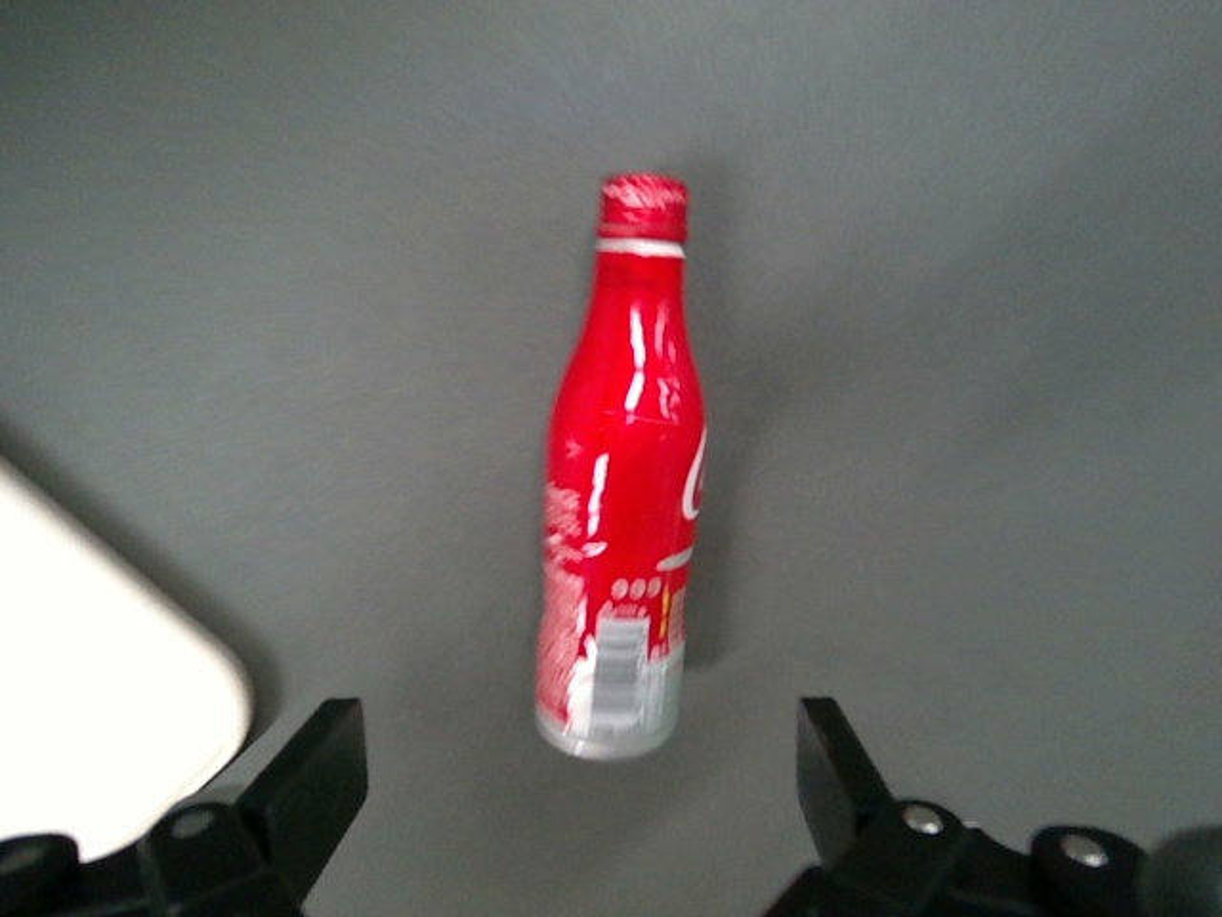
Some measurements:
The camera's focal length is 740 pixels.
I need the width of the coke bottle. Report lengths in cm. No need to be exact. Number only.
4

What is the length of the coke bottle at its widest or tallest, whichever is longer (cm)? No need to be exact. Number only.
17

which one is more distant the tray or the coke bottle
tray

